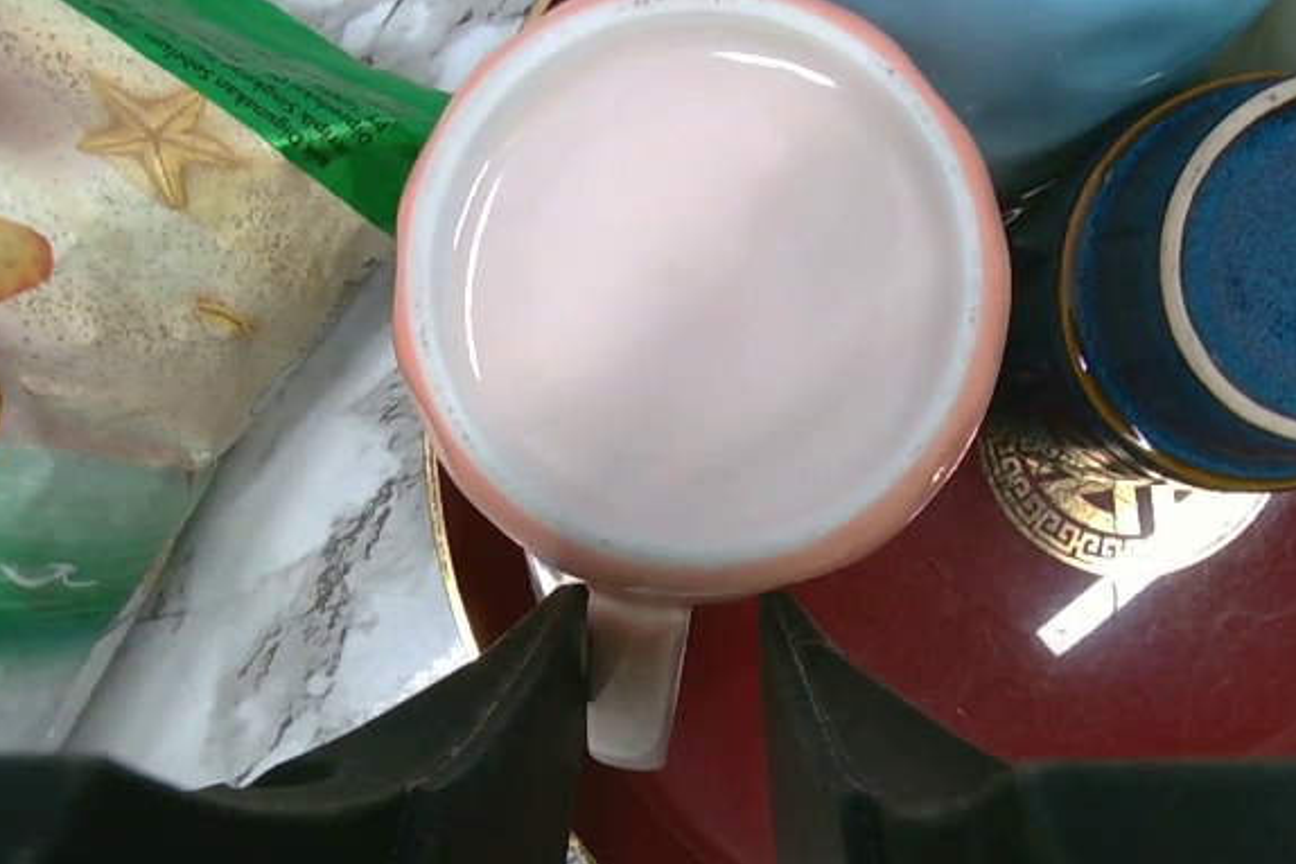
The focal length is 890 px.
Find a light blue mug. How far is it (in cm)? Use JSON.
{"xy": [1037, 46], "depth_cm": 11.6}
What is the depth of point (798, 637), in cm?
11.6
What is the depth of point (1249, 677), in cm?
19.9
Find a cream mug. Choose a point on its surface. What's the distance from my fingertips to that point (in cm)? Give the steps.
Where the fingertips would meet: at (672, 607), depth ≈ 14.9 cm
Cream mug: at (701, 305), depth ≈ 10.9 cm
Forward = object depth - fingertip depth = 10.9 - 14.9 = -4.0 cm
Right of the fingertips ≈ 0.5 cm
Down from the fingertips ≈ -4.2 cm
Straight-line distance = √(forward² + right² + down²) = √((-4.0)² + 0.5² + (-4.2)²) = 5.8 cm
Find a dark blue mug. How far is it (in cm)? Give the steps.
Location: (1218, 325)
Edge pixels: (1212, 84), (1212, 488)
Size in the image = 488 - 84 = 404 px
Actual size ≈ 5.8 cm
Distance = focal length × actual size / size in the image = 890 × 5.8 / 404 = 12.8 cm
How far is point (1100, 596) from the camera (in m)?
0.20
